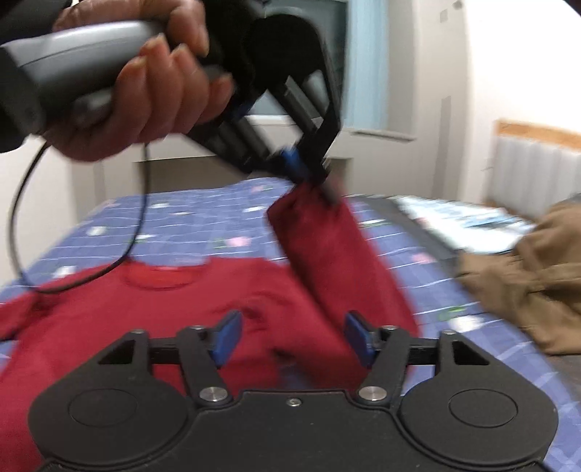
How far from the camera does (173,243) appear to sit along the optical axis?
0.601 m

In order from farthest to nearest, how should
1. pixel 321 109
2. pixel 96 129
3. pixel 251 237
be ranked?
pixel 251 237 → pixel 321 109 → pixel 96 129

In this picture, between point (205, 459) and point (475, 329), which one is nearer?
point (205, 459)

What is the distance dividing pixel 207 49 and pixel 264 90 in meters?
0.054

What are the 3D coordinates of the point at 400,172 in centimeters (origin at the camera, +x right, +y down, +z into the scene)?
(75.0, -54.2, 175.0)

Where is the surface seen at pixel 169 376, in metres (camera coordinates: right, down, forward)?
(-0.125, 0.127, 0.230)

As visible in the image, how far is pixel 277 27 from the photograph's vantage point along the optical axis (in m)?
0.110

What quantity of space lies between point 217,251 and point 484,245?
2.583 ft

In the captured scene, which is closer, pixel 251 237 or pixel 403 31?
pixel 251 237

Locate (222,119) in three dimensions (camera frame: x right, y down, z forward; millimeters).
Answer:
(-51, -92, 172)

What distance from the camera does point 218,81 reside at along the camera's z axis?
112mm

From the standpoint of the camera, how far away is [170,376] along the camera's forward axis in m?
0.230

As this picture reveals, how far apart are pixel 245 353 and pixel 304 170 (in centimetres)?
19.5

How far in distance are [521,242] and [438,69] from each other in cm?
166.8

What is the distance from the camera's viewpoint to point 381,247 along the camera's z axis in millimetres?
579

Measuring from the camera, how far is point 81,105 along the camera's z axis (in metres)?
0.071

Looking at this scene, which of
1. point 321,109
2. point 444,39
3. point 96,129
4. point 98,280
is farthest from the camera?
point 444,39

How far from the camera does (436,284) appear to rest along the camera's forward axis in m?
0.432

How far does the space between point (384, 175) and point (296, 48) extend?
1.778 metres

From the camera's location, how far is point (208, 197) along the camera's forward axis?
1020 millimetres

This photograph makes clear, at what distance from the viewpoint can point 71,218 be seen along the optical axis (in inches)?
55.72

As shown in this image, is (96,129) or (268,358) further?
(268,358)

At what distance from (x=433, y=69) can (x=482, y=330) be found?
199.7cm
